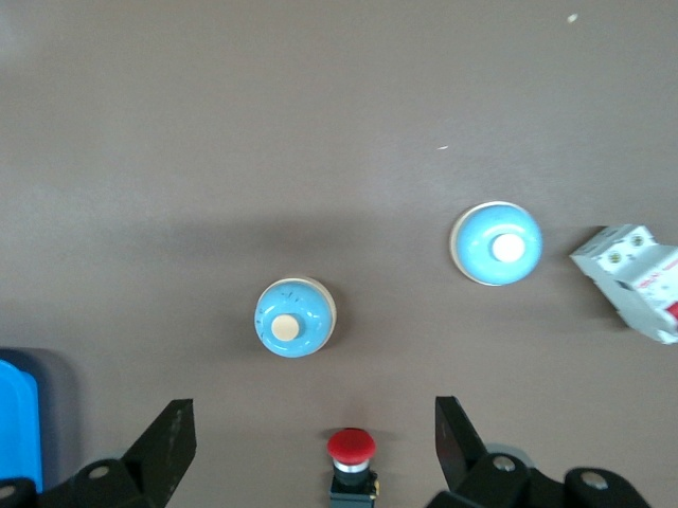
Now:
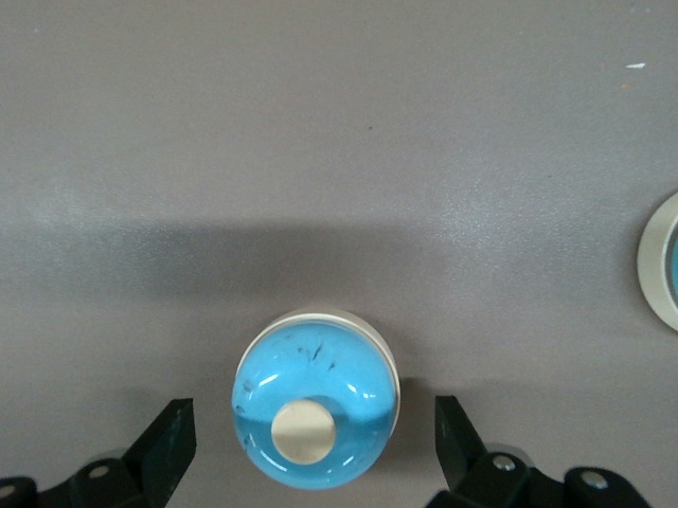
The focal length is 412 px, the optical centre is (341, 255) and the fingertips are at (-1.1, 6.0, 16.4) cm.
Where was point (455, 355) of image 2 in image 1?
[362, 296]
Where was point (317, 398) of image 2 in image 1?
[290, 314]
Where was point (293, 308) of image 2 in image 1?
[279, 274]
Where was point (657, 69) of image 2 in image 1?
[453, 149]
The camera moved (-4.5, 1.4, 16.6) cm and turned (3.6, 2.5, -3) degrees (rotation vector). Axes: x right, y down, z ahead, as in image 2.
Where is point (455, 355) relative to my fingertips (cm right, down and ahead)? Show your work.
Same point in image 1: (362, 296)
Lens distortion: small
Without the rotation = (362, 296) rotated by (-3.6, -2.5, 3) degrees = (341, 323)
Disparity in x = 341 - 455 = -114 px
Pixels from centre = 341 - 341 = 0 px
Depth = (focal length * move right - pixels from centre * move ahead) / disparity = (412 * (-4.5) - 0 * 16.6) / (-114) = (-1854 - 0) / (-114) = -1854 / (-114) = 16.3 cm
Right of the camera = (x - centre x) * depth / focal length = (455 - 341) * 16.3 / 412 = 4.5 cm
Down from the camera = (y - centre y) * depth / focal length = (355 - 255) * 16.3 / 412 = 4.0 cm
Offset = (right, down, depth) - fingertips = (4.5, 4.0, 16.3) - (-1.1, 6.0, 16.4) = (5.6, -2.0, -0.1) cm
Between the fingers? no
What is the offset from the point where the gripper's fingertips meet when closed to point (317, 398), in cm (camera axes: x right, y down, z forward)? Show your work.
Same point in image 1: (290, 314)
Lens distortion: small
Without the rotation = (290, 314) rotated by (-3.6, -2.5, 3) degrees = (267, 338)
Disparity in y = 338 - 398 = -60 px
Pixels from centre = 338 - 255 = 83 px
Depth = (focal length * move down - pixels from centre * move ahead) / disparity = (412 * 1.4 - 83 * 16.6) / (-60) = (576.8 - 1377.8) / (-60) = -801 / (-60) = 13.3 cm
Right of the camera = (x - centre x) * depth / focal length = (317 - 341) * 13.3 / 412 = -0.8 cm
Down from the camera = (y - centre y) * depth / focal length = (398 - 255) * 13.3 / 412 = 4.6 cm
Offset = (right, down, depth) - fingertips = (-0.8, 4.6, 13.3) - (-1.1, 6.0, 16.4) = (0.3, -1.4, -3.1) cm
Between the fingers? maybe
